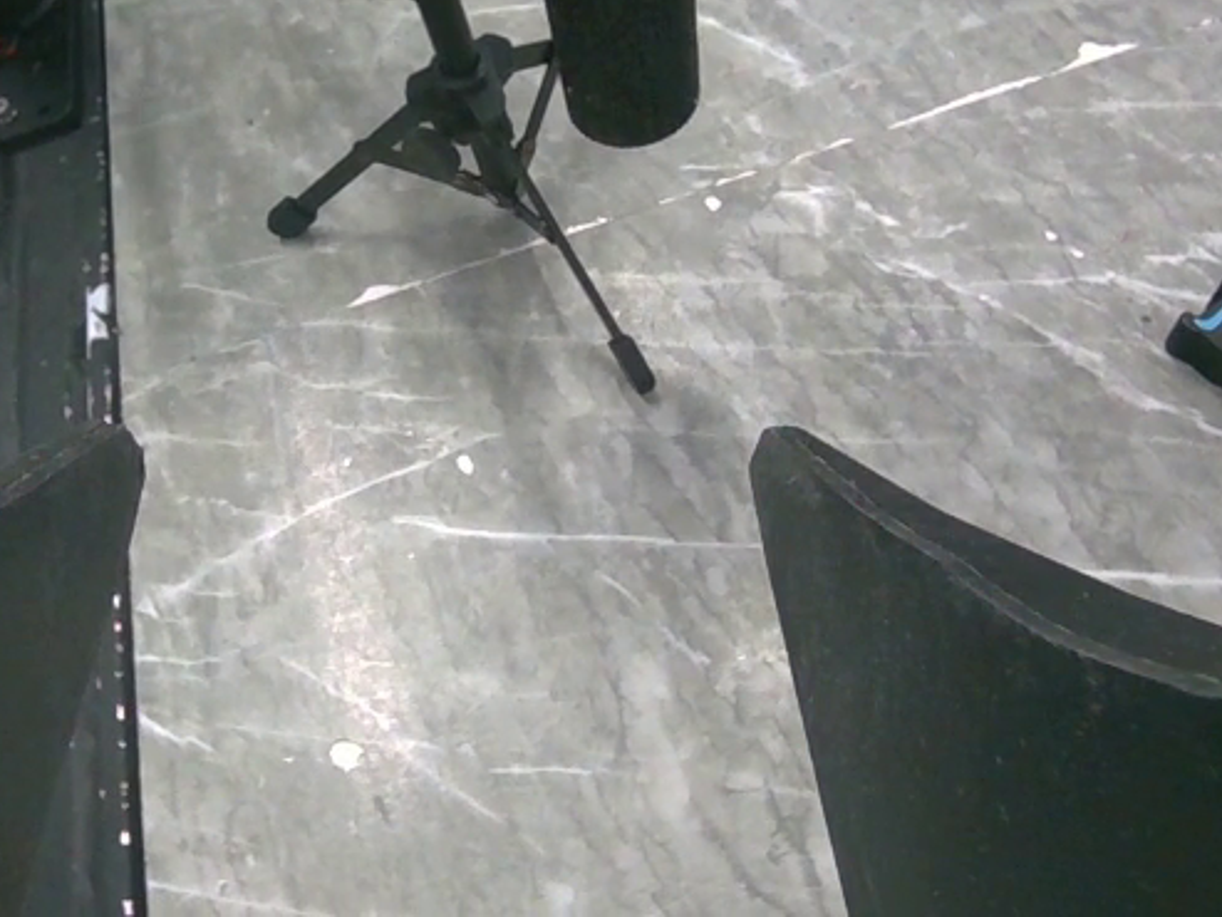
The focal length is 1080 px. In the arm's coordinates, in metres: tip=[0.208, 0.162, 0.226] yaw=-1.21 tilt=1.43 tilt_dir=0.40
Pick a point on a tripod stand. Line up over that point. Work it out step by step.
Tripod stand: pixel (454, 112)
Going straight down, the gripper lands at: (624, 746)
Offset right in the image ≈ -0.038 m
Offset up in the image ≈ 0.198 m
Image right, in the arm's axes = (cos(yaw), sin(yaw)) = (cos(-1.21), sin(-1.21)) = (0.353, -0.936)
Image up, in the arm's axes = (-sin(yaw), cos(yaw)) = (0.936, 0.353)
Move = offset right * image right + offset up * image up = -0.038 * (0.353, -0.936) + 0.198 * (0.936, 0.353) = (0.172, 0.105) m
Target = tip + move = (0.208, 0.162) + (0.172, 0.105) = (0.380, 0.267) m
Distance to move = sqrt(0.172^2 + 0.105^2) = 0.202 m
Lined up to begin with (within 0.02 m)? 0.202 >= 0.02, so no
